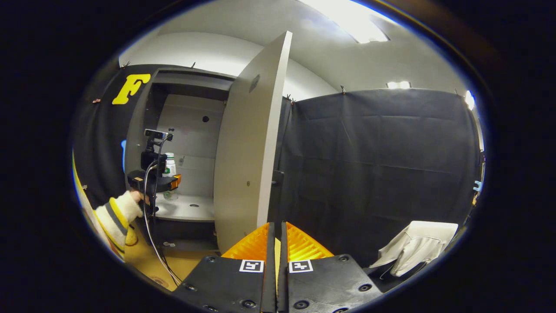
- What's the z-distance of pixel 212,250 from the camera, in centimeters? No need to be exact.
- About 44 cm
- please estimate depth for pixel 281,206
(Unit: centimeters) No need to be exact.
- About 127 cm
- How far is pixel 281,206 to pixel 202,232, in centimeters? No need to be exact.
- About 82 cm
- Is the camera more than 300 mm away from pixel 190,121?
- Yes
